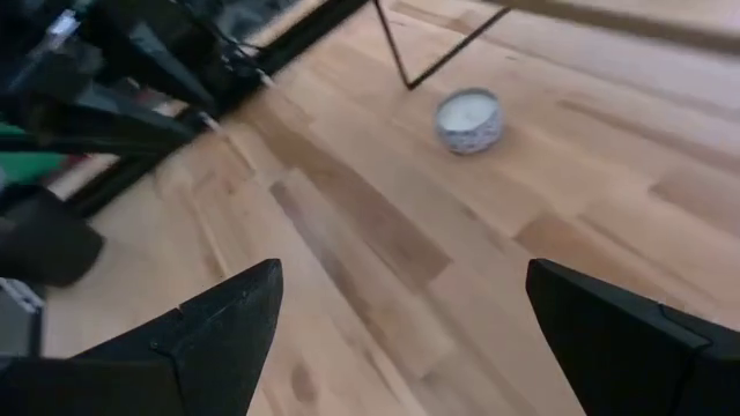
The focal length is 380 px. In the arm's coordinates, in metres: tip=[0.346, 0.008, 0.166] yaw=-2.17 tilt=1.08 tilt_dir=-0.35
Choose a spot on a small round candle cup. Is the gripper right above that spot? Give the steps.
Small round candle cup: at (468, 113)
Where the gripper would land: (513, 393)
Offset right in the image ≈ 0.015 m (measured parallel to the ground, though from here the point appears left of the landing spot)
Offset up in the image ≈ 0.228 m
Image right, in the arm's axes = (cos(yaw), sin(yaw)) = (cos(-2.17), sin(-2.17)) = (-0.564, -0.826)
Image up, in the arm's axes = (-sin(yaw), cos(yaw)) = (0.826, -0.564)
Move = offset right · image right + offset up · image up = 0.015 · (-0.564, -0.826) + 0.228 · (0.826, -0.564) = (0.180, -0.141) m
Target = tip + move = (0.346, 0.008) + (0.180, -0.141) = (0.526, -0.133) m
Length of the move = √(0.180² + (-0.141)²) = 0.229 m
Lined up (within 0.02 m)? 0.229 ≥ 0.02, so no
